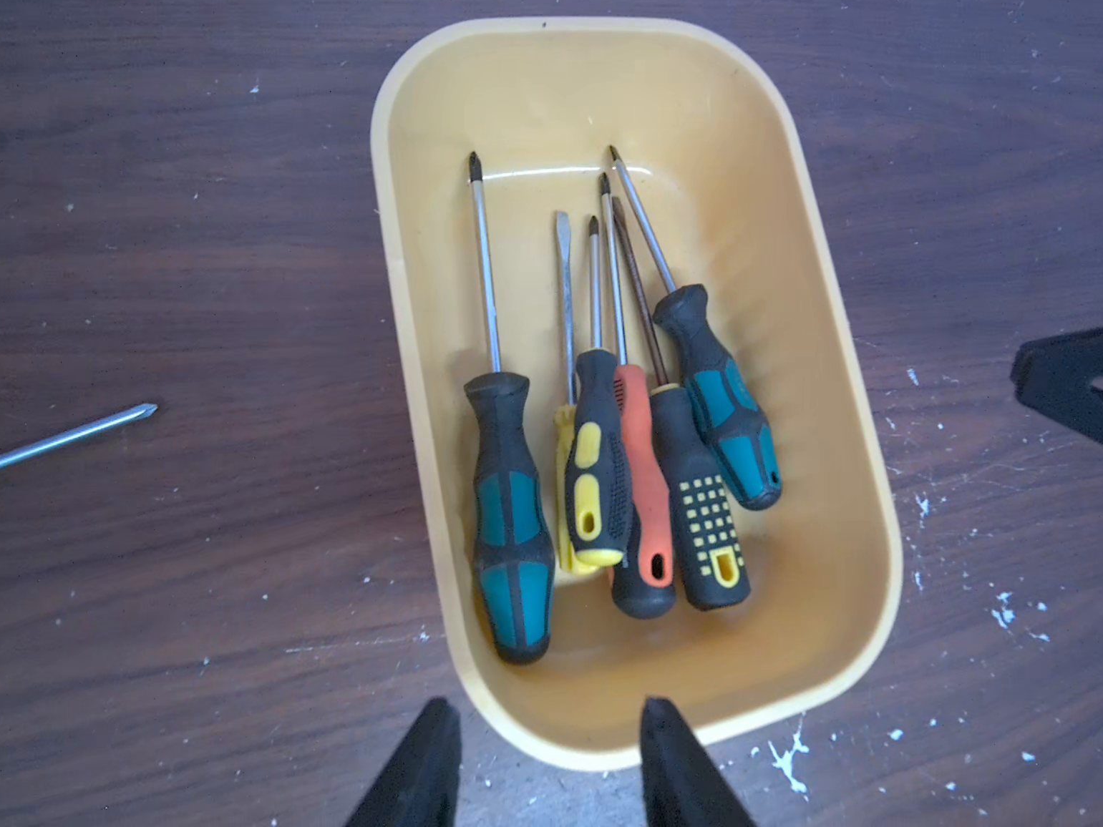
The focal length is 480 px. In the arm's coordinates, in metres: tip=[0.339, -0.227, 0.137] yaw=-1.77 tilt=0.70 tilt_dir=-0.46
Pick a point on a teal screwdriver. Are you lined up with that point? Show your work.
Teal screwdriver: pixel (512, 551)
Going straight down, the gripper lands at: (492, 623)
Gap right in the picture ≈ 0.006 m
Gap up in the picture ≈ 0.025 m
Picture right, in the arm's axes = (cos(yaw), sin(yaw)) = (cos(-1.77), sin(-1.77)) = (-0.198, -0.980)
Picture up, in the arm's axes = (-sin(yaw), cos(yaw)) = (0.980, -0.198)
Move = gap right * picture right + gap up * picture up = 0.006 * (-0.198, -0.980) + 0.025 * (0.980, -0.198) = (0.023, -0.011) m
Goal = tip + move = (0.339, -0.227) + (0.023, -0.011) = (0.362, -0.238) m
Length of the move = sqrt(0.023^2 + (-0.011)^2) = 0.025 m
Lined up (within 0.02 m)? 0.025 >= 0.02, so no
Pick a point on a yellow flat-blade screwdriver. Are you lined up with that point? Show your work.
Yellow flat-blade screwdriver: pixel (708, 551)
Going straight down, the gripper lands at: (492, 623)
Gap right in the picture ≈ 0.088 m
Gap up in the picture ≈ 0.024 m
Picture right, in the arm's axes = (cos(yaw), sin(yaw)) = (cos(-1.77), sin(-1.77)) = (-0.198, -0.980)
Picture up, in the arm's axes = (-sin(yaw), cos(yaw)) = (0.980, -0.198)
Move = gap right * picture right + gap up * picture up = 0.088 * (-0.198, -0.980) + 0.024 * (0.980, -0.198) = (0.006, -0.091) m
Goal = tip + move = (0.339, -0.227) + (0.006, -0.091) = (0.345, -0.318) m
Length of the move = sqrt(0.006^2 + (-0.091)^2) = 0.091 m
Lined up (within 0.02 m)? 0.091 >= 0.02, so no
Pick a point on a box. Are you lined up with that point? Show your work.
Box: pixel (531, 91)
Going straight down, the gripper lands at: (492, 623)
Gap right in the picture ≈ 0.011 m
Gap up in the picture ≈ 0.206 m
Picture right, in the arm's axes = (cos(yaw), sin(yaw)) = (cos(-1.77), sin(-1.77)) = (-0.198, -0.980)
Picture up, in the arm's axes = (-sin(yaw), cos(yaw)) = (0.980, -0.198)
Move = gap right * picture right + gap up * picture up = 0.011 * (-0.198, -0.980) + 0.206 * (0.980, -0.198) = (0.200, -0.052) m
Goal = tip + move = (0.339, -0.227) + (0.200, -0.052) = (0.539, -0.279) m
Length of the move = sqrt(0.200^2 + (-0.052)^2) = 0.207 m
Lined up (within 0.02 m)? 0.207 >= 0.02, so no
